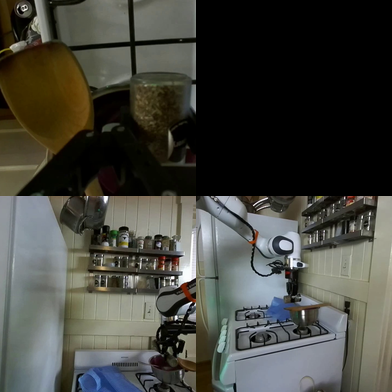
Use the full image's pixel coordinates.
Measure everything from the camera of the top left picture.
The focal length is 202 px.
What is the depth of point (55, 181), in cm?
8.3
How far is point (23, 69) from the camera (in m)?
0.168
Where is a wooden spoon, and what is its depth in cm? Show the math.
Pixel: (47, 94)
Opposite edges: (13, 113), (85, 78)
Apparent size = sqrt((85 - 13)**2 + (113 - 78)**2) = 80 px
True size ~ 6.8 cm
Depth = focal length * true size / apparent size = 202 * 6.8 / 80 = 17.2 cm
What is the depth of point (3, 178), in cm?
83.7
